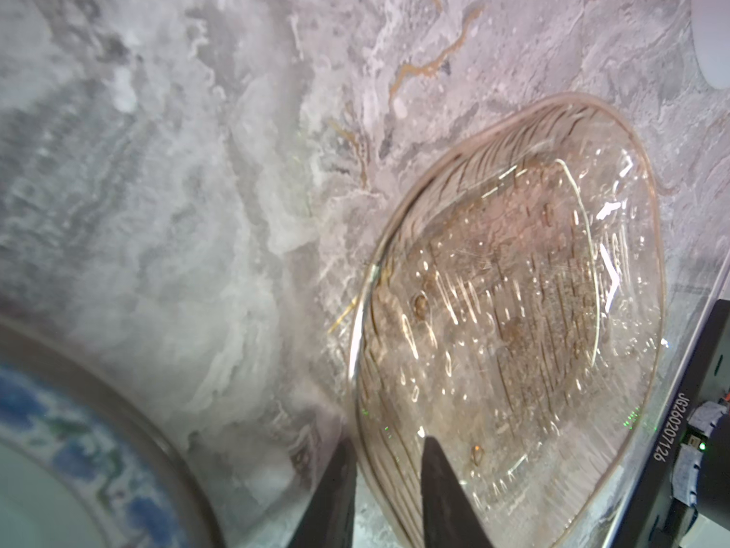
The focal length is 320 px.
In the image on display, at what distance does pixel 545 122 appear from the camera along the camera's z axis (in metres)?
0.117

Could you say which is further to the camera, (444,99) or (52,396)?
(444,99)

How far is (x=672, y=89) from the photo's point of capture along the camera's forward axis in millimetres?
154

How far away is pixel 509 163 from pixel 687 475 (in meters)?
0.219

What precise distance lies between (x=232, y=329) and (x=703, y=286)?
0.941 ft

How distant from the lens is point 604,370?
157mm

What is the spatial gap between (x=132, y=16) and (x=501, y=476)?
175 millimetres

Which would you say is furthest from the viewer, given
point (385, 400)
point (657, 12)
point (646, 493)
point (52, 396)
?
point (646, 493)

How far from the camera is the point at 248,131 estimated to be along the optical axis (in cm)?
7.7

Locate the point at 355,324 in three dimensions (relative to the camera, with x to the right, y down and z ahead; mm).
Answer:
(-2, 13, 95)

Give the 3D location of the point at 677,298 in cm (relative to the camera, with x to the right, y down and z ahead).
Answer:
(19.3, 1.4, 18.6)

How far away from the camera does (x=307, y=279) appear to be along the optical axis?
0.087m

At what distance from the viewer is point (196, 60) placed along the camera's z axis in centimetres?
7.1

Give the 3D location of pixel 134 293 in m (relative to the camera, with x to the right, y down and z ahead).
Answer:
(-0.048, 0.004, 0.072)

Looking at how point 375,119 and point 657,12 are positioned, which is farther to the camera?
point 657,12

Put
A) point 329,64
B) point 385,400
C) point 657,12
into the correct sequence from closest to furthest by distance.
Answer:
point 329,64, point 385,400, point 657,12

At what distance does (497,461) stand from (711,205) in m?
0.214

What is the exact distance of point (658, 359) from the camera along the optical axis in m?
0.184

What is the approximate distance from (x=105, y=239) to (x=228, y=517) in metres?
0.068

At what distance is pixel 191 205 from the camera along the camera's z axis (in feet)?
0.243

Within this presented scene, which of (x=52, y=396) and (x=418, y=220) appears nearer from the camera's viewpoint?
(x=52, y=396)

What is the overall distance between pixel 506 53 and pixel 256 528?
154 millimetres

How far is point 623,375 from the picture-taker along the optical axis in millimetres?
167
